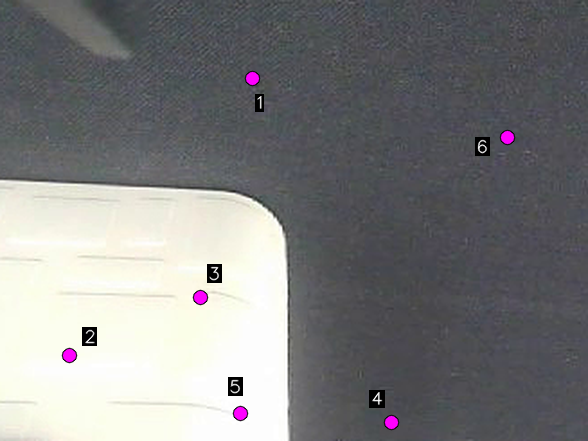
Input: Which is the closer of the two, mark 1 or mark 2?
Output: Mark 2.
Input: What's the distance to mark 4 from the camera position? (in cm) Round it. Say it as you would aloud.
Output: Fifty-one centimetres.
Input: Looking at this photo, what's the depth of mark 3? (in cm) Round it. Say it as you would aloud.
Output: Thirty-three centimetres.
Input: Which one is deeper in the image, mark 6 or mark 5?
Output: Mark 6.
